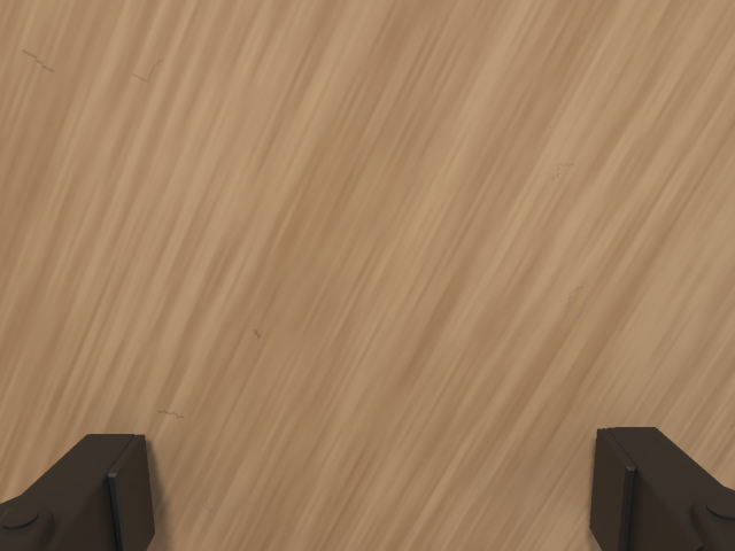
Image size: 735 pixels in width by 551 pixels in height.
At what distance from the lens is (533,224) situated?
11.3 cm

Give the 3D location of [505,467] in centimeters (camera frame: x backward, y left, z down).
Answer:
(-12.4, -2.7, 3.7)

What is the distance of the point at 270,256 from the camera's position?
113 millimetres

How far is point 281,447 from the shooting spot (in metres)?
0.122

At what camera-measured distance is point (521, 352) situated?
118 millimetres

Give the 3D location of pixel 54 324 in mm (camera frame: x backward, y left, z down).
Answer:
(-115, 56, 9)

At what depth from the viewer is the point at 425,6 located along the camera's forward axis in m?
0.104

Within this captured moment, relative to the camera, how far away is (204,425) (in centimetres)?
12.0

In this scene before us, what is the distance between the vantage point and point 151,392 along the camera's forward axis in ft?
0.389

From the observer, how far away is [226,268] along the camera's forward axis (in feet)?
0.372

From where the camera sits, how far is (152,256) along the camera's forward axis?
0.369 feet

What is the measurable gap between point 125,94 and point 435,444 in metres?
0.084

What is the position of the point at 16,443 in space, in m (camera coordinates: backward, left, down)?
(-0.120, 0.066, 0.032)
